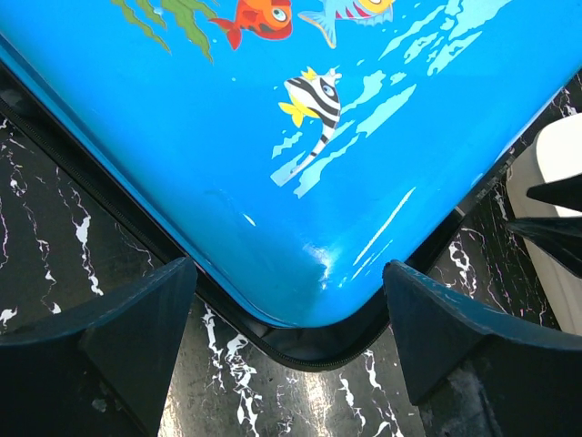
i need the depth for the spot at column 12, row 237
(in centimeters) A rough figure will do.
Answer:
about 35cm
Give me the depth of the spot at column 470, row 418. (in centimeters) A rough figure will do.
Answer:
about 8cm
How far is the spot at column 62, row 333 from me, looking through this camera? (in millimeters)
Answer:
about 70mm
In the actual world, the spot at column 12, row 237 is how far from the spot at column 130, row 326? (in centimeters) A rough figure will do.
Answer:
about 35cm
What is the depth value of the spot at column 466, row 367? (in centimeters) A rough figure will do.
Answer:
about 8cm
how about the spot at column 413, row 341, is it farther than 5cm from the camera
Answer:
yes
